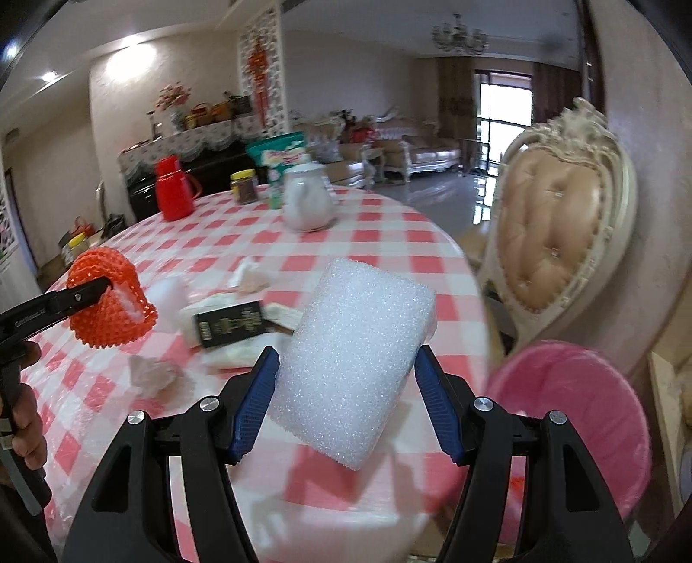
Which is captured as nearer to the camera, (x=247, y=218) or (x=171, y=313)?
(x=171, y=313)

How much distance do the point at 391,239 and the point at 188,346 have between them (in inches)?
16.19

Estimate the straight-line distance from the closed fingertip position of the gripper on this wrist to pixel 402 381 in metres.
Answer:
0.03

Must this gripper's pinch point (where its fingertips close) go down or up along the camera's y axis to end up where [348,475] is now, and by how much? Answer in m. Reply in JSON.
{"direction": "down", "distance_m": 0.119}

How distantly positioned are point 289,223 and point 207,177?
2232 millimetres

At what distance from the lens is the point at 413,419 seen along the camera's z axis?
0.22 metres

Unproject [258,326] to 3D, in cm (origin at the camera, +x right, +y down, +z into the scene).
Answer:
(-10.4, 4.7, 29.4)

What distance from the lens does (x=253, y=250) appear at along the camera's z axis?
533mm

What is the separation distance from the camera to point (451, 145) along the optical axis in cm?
441.0

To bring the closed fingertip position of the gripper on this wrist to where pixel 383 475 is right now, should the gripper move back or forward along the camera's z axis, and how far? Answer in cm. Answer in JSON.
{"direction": "forward", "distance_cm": 4.8}

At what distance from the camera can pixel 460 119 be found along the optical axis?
4.28 meters

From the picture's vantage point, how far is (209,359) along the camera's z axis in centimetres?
26.1

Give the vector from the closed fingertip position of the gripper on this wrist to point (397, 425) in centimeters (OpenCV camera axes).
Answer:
(4.3, 9.0, 8.7)

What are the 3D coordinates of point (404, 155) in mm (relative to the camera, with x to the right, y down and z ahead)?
(803, -1900, 3496)

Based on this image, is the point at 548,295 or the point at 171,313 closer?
the point at 171,313

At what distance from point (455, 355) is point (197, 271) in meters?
0.48

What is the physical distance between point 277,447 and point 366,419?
0.517 ft

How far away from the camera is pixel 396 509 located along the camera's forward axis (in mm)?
151

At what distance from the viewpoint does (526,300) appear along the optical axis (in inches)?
21.29

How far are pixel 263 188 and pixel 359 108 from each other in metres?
3.67

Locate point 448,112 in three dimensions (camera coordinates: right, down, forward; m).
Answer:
(2.063, -3.586, 4.383)

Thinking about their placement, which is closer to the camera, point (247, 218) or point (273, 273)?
point (273, 273)

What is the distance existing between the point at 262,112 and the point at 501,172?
2563 mm

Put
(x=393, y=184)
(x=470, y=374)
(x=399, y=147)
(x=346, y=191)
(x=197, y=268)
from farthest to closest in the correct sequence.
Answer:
1. (x=393, y=184)
2. (x=399, y=147)
3. (x=346, y=191)
4. (x=197, y=268)
5. (x=470, y=374)

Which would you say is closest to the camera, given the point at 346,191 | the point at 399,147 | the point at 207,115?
the point at 346,191

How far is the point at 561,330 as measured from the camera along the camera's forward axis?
399 millimetres

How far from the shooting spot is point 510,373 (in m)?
0.23
